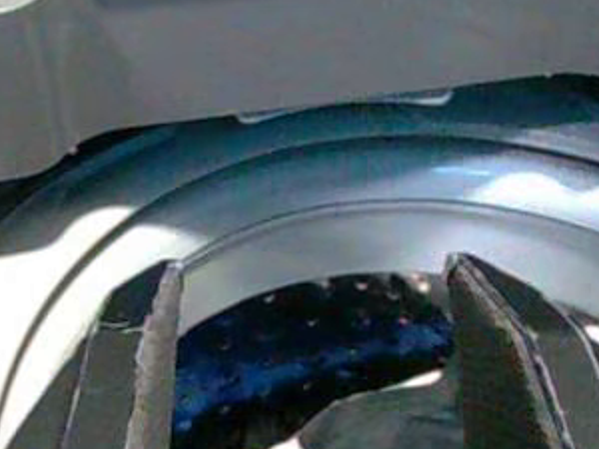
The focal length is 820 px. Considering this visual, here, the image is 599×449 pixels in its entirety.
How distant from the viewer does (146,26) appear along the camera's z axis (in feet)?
0.906

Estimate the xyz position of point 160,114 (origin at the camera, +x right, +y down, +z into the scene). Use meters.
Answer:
(-0.053, -0.041, 0.302)

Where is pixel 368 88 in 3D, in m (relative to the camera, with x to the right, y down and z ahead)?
(0.027, -0.054, 0.329)

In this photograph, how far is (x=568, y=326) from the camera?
0.299ft

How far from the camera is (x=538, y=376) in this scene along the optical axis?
3.30 inches

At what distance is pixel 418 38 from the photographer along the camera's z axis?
0.320 meters

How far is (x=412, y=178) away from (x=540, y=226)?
3.07 inches

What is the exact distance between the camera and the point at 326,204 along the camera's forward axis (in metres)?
0.417

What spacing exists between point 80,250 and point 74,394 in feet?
0.855

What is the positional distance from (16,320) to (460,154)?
0.792ft

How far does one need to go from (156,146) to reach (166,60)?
8.0cm

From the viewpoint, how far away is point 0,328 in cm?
28.8

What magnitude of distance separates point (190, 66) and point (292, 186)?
0.124m

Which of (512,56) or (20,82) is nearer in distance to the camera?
(20,82)

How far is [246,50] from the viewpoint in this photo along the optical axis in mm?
297

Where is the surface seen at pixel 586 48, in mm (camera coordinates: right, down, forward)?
(120, -74, 353)

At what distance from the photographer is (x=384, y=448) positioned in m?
0.365

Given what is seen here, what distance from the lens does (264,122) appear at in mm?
373
